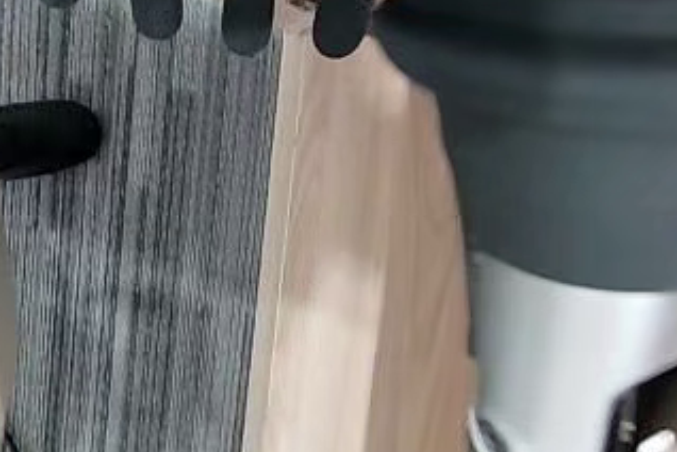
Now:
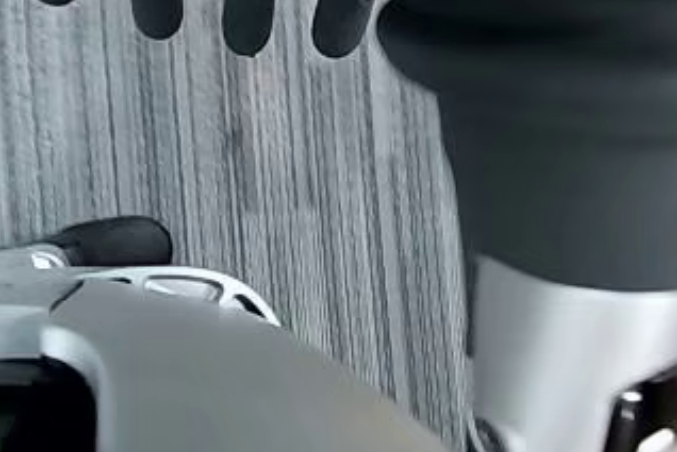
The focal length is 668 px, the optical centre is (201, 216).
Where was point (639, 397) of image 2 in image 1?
on the gripper
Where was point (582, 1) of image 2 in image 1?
on the gripper
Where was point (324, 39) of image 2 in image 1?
on the gripper
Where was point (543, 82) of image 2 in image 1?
on the gripper
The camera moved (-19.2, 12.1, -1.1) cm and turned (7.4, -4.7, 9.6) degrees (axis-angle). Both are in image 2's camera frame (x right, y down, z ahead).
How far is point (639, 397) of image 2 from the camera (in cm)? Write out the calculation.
Same point in image 1: it moves with the camera, so can't triangulate
Depth ≈ 7.4 cm
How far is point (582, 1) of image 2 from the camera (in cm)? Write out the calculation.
Same point in image 1: it moves with the camera, so can't triangulate
Depth ≈ 5.1 cm
